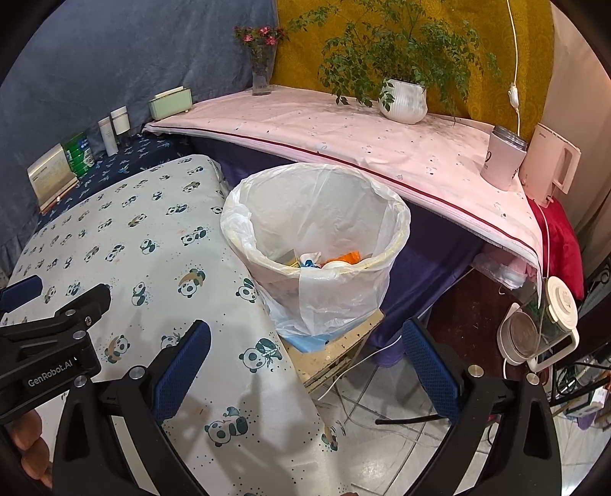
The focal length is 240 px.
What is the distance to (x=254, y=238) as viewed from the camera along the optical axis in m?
0.256

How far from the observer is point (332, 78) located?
22.99 inches

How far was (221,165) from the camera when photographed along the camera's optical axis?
81.6cm

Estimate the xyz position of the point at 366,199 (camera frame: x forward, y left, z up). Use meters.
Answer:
(0.379, -0.098, 0.095)

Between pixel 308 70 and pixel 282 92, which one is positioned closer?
pixel 308 70

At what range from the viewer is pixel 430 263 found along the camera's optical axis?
561mm

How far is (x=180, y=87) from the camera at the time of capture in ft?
2.355

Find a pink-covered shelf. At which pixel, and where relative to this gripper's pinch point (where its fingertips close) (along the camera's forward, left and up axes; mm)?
(325,129), offset (369, -41, 334)

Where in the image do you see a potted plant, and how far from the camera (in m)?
(404, 99), 0.535 m

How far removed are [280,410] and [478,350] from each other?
51.9 cm

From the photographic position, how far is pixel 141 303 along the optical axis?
0.211m

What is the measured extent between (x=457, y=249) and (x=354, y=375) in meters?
0.634

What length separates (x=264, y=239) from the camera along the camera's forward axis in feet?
1.419

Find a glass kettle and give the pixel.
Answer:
(535,327)

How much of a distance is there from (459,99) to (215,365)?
1.019 metres

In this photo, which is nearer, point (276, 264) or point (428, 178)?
point (276, 264)

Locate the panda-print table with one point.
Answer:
[126,251]

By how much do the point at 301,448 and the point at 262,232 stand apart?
35.3 cm

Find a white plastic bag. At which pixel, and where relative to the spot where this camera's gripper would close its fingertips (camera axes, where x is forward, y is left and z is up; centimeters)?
(313, 237), offset (35.5, -1.2, 7.6)

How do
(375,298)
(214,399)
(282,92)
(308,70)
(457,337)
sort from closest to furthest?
(214,399) → (375,298) → (457,337) → (308,70) → (282,92)

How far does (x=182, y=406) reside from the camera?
0.476 feet

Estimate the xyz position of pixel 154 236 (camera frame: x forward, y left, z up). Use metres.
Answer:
(0.285, 0.216, 0.028)
